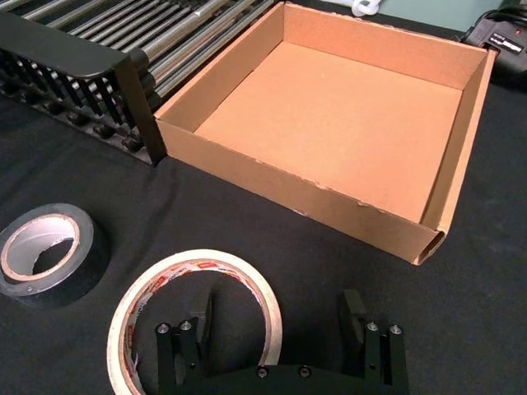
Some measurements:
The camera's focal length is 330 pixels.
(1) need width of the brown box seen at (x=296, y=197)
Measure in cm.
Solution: 19.9 centimetres
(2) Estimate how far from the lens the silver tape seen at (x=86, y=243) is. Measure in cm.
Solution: 18.5 centimetres
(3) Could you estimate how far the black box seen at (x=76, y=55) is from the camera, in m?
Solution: 0.186 metres
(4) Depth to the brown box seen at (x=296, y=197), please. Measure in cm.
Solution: 20.7 centimetres
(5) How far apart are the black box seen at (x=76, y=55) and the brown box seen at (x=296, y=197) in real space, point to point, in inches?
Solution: 6.1 inches
